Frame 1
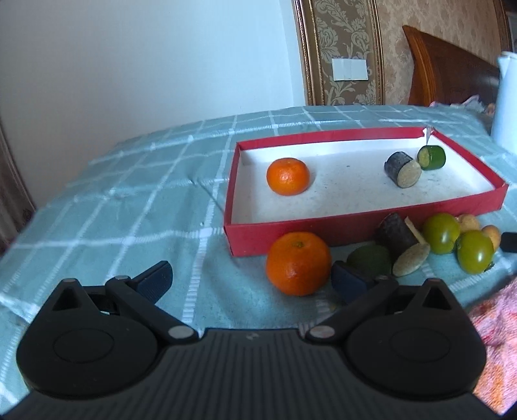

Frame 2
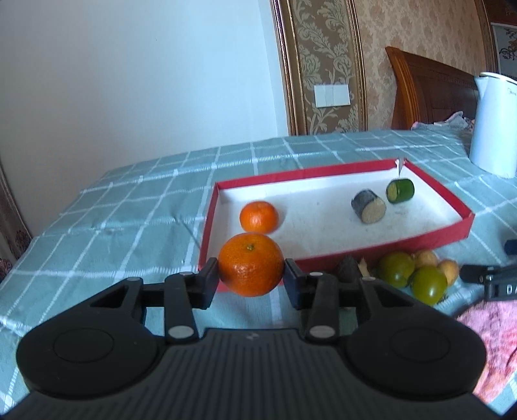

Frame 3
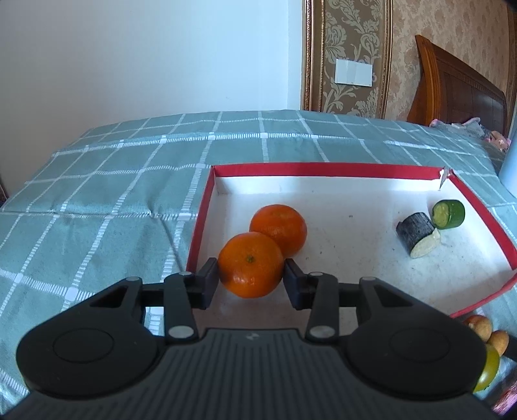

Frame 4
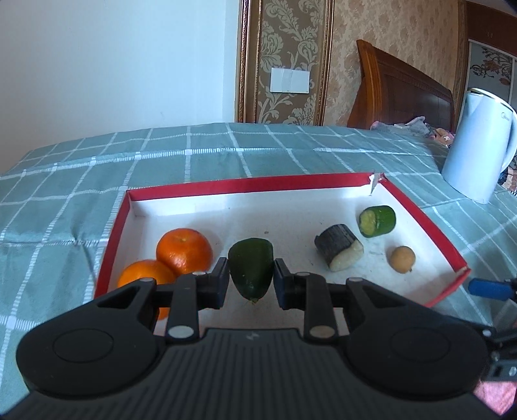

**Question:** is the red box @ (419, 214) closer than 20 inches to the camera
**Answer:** Yes.

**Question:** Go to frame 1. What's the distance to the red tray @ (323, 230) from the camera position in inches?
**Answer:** About 6.7 inches.

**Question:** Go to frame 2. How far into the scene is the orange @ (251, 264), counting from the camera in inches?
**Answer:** About 5.2 inches.

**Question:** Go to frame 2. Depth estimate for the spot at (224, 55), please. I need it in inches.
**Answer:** About 29.6 inches.

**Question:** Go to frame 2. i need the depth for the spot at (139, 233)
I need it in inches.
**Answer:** About 12.7 inches.

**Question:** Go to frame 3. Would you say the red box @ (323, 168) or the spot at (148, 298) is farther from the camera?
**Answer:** The red box @ (323, 168).

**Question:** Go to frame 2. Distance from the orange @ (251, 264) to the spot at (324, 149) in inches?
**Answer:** About 18.4 inches.

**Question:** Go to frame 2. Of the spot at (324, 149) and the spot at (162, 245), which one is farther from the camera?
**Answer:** The spot at (324, 149).

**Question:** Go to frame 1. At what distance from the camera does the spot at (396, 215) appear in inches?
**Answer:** About 6.1 inches.

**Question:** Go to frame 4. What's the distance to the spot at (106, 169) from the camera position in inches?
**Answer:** About 13.3 inches.

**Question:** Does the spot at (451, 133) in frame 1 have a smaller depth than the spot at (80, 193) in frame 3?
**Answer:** No.

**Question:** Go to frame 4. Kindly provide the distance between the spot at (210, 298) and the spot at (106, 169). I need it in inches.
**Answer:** About 13.4 inches.

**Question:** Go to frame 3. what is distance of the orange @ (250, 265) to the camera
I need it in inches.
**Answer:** About 5.2 inches.

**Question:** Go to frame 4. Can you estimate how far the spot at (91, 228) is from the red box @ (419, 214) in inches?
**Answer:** About 14.7 inches.

